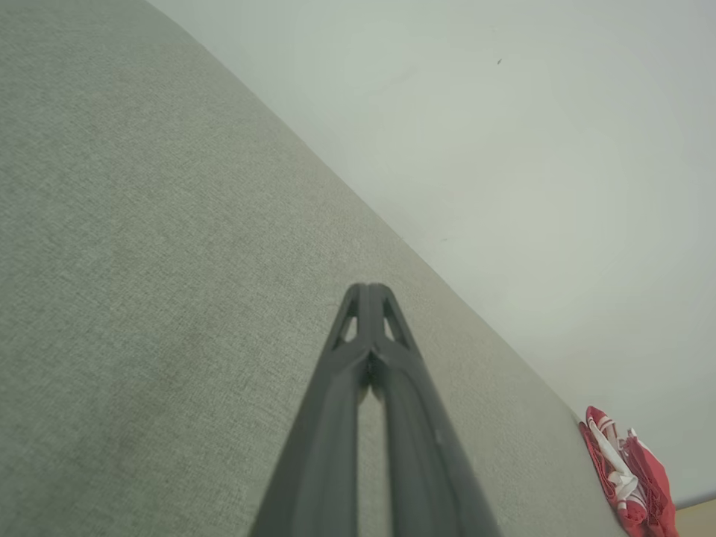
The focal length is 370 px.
Check whether the distance from the camera to point (605, 457) is below 30in.
[1] No [2] Yes
=> [2]
Point (29, 431) is how far from point (513, 225)?
[1] 15.7in [2] 27.7in [3] 8.9in [4] 48.7in
=> [2]
Give the depth of point (289, 54) relative to the camera.
[1] 22.1in [2] 10.7in
=> [1]
